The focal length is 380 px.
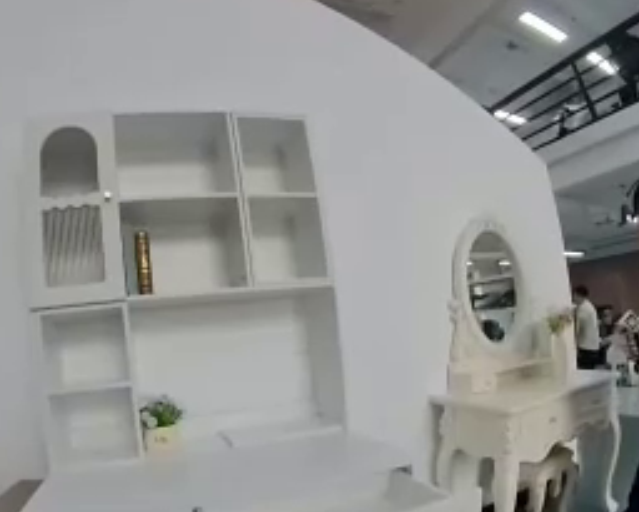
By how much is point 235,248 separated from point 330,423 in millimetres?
715

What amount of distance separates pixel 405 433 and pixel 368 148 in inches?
52.07

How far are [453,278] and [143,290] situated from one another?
147.9 centimetres

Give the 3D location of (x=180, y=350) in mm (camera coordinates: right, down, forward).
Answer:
(-494, 334, 1271)

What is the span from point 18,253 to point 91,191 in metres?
0.388

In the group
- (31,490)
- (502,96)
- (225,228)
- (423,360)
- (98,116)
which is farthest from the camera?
(502,96)

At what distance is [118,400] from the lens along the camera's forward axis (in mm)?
1121

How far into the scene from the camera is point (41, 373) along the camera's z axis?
2.775 feet

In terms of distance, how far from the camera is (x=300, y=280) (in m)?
1.282

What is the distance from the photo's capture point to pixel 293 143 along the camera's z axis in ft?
5.009

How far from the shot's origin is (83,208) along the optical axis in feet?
3.328

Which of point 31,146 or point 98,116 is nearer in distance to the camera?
point 31,146

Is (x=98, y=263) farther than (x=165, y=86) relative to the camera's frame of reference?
No

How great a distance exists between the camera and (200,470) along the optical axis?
0.859 meters

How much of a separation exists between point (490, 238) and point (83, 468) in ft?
7.146

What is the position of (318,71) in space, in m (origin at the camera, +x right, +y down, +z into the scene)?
(0.023, -0.899, 1.875)

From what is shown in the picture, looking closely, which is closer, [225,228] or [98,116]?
[98,116]

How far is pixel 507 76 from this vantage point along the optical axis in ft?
17.646

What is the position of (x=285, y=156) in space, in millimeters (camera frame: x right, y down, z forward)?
(-128, -411, 1594)

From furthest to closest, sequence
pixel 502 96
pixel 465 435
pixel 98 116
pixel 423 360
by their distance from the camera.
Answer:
pixel 502 96 > pixel 423 360 > pixel 465 435 > pixel 98 116

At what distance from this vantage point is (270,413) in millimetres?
1356

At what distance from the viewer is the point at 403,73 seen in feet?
7.081

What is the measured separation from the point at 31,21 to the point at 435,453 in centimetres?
272.9
